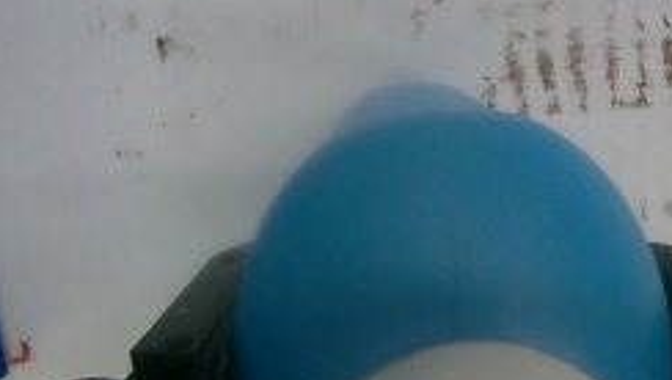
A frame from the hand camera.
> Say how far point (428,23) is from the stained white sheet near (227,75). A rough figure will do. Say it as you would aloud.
Seven centimetres.
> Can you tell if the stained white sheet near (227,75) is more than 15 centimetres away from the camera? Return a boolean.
True
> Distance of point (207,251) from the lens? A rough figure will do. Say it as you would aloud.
Twenty-four centimetres.
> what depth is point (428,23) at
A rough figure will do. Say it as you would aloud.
Twenty-one centimetres.
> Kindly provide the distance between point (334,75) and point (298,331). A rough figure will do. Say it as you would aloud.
Fifteen centimetres.
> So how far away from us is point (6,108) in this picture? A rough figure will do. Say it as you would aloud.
Twenty-three centimetres.
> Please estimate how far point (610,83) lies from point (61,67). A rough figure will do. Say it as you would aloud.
Twenty centimetres.
